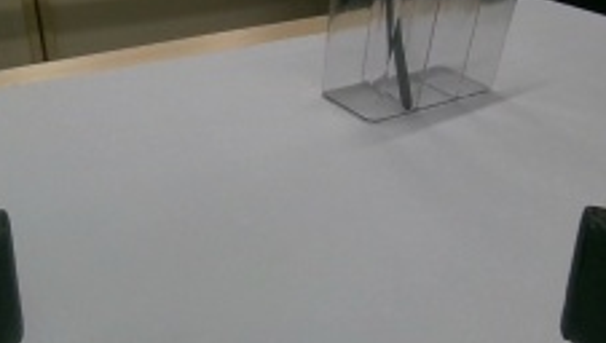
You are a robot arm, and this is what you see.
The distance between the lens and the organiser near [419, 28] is 387 millimetres.
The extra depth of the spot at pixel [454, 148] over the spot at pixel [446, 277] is 111 millimetres.
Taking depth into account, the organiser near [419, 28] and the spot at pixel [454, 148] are 80 millimetres apart.
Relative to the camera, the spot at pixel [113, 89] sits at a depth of 423 millimetres.
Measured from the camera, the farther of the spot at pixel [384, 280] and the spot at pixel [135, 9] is the spot at pixel [135, 9].
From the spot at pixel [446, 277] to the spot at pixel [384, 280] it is 29 millimetres.
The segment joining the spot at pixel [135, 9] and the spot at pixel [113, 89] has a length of 1222 millimetres.
